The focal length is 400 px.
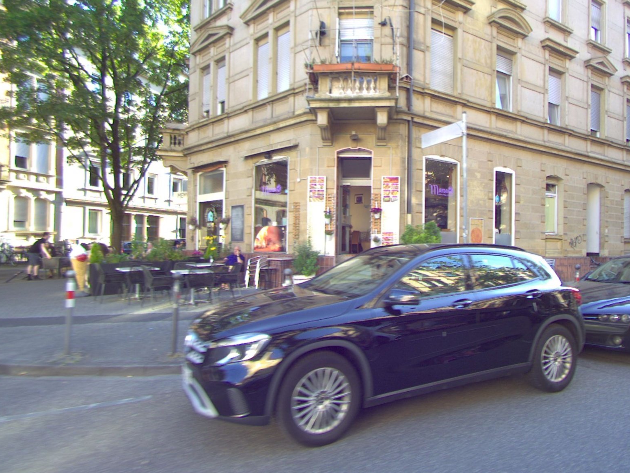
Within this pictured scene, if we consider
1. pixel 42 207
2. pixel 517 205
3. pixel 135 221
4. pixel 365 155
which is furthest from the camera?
pixel 135 221

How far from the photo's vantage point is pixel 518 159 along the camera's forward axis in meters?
13.3

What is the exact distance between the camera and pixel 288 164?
1161cm

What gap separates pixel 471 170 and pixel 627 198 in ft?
34.1

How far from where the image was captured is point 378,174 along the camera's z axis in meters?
10.9

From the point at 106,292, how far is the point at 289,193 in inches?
215

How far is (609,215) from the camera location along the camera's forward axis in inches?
633

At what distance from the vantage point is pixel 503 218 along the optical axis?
44.2 feet

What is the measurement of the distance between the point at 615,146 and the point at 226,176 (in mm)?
16153

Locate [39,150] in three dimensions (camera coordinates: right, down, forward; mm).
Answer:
(-17907, -5386, 27476)

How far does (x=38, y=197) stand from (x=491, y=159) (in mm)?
27919

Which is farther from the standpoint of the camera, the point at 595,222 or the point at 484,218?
the point at 595,222

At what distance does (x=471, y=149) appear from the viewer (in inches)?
481

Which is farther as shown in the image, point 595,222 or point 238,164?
point 595,222

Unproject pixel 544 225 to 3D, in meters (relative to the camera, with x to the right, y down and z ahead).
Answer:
(8.61, -0.41, 14.45)

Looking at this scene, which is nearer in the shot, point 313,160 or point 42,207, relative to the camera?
point 313,160

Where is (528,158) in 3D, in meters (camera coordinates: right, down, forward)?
(7.47, -2.62, 13.50)

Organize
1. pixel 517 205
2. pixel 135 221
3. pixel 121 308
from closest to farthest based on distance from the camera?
pixel 121 308 < pixel 517 205 < pixel 135 221

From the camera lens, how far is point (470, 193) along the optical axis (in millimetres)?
12181

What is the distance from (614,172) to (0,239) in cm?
3261

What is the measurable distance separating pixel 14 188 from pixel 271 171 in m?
20.6

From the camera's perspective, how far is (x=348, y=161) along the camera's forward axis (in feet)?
45.2

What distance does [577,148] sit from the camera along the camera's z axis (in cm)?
1496
